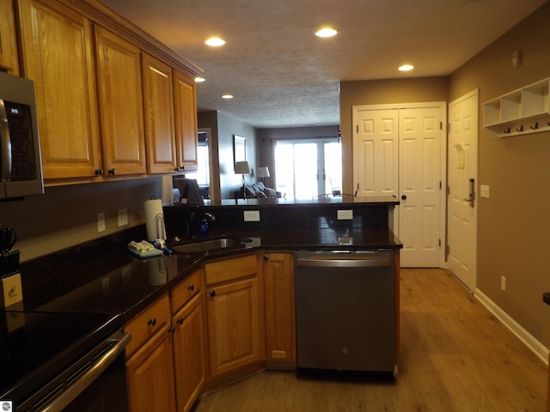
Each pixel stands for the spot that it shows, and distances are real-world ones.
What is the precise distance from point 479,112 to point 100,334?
394cm

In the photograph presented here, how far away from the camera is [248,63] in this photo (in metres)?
4.07

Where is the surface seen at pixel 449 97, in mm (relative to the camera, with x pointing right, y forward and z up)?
(2155, 4848, 1340)

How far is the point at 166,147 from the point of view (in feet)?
8.47

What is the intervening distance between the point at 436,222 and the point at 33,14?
4.75 meters

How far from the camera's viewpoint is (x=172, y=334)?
1.92 m

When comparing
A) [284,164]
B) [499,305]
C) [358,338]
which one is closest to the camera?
[358,338]

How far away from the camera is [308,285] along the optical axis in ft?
8.22

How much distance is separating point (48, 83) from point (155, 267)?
102 cm

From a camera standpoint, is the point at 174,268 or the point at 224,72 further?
the point at 224,72

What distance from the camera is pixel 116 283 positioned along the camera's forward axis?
5.98 feet

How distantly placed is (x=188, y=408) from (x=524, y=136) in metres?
2.98

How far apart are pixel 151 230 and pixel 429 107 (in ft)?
12.6

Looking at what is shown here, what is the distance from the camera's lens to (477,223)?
3.99 metres

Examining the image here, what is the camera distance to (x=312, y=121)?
959cm

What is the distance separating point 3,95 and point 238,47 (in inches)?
101

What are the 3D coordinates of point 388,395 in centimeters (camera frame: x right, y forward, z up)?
(69, 240, -116)

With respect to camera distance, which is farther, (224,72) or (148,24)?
(224,72)

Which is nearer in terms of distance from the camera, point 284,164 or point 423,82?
point 423,82

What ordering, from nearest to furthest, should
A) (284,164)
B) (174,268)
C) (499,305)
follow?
(174,268) < (499,305) < (284,164)

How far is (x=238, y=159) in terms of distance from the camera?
8.97 m

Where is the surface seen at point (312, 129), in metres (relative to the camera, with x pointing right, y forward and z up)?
(1.03, 10.87, 2.12)

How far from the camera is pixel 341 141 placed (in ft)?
16.8
